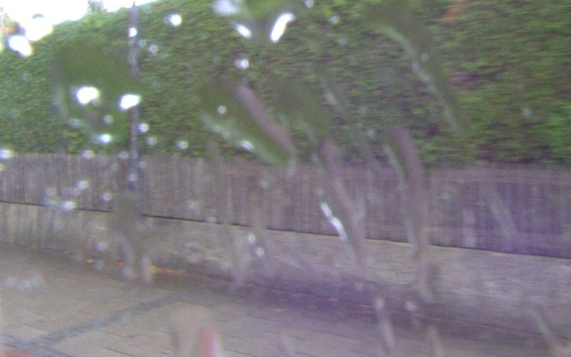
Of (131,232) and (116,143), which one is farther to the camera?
(116,143)

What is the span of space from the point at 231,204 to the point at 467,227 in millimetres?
2240

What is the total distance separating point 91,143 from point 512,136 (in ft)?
15.6

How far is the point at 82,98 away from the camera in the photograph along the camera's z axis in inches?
281

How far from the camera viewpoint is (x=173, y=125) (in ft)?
20.0

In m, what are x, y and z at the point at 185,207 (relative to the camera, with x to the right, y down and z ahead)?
(-0.91, 0.25, 6.07)

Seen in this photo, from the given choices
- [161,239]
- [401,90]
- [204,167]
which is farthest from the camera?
[161,239]

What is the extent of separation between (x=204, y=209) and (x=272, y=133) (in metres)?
1.10

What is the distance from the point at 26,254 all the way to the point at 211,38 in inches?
139

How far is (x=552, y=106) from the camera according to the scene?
144 inches

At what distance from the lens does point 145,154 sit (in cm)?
644

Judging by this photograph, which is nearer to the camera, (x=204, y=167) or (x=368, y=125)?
(x=368, y=125)

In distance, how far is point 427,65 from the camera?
4.16 m

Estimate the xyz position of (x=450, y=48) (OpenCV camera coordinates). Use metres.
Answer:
(1.10, -0.84, 4.04)

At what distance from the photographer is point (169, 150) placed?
6196 millimetres

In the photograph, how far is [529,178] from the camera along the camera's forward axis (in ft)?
12.6

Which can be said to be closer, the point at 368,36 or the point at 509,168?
the point at 509,168

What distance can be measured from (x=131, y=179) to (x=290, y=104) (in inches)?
81.1

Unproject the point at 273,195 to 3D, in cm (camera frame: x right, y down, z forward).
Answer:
(-9, 14, 534)

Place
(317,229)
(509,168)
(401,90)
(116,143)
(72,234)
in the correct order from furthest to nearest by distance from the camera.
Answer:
(72,234) > (116,143) > (317,229) > (401,90) > (509,168)

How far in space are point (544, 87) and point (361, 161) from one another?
1.49 m

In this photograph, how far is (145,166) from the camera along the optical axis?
251 inches

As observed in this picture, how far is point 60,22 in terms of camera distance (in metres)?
7.61
